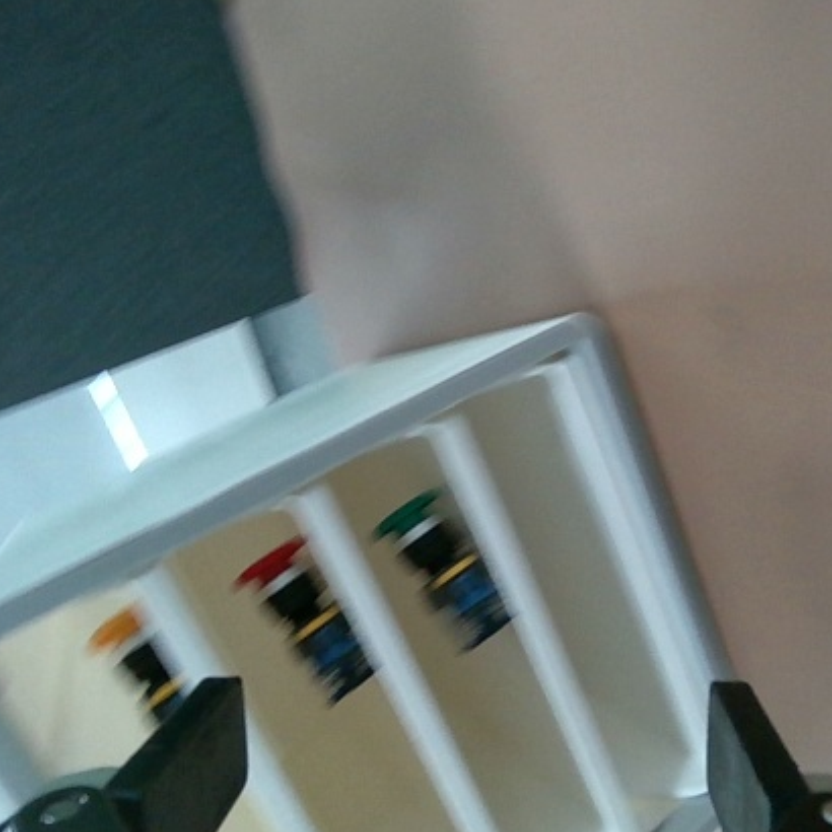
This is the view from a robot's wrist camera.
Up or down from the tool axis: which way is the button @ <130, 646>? Down
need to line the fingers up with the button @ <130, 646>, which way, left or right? Left
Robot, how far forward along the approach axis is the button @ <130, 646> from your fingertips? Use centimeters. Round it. About 17 centimetres
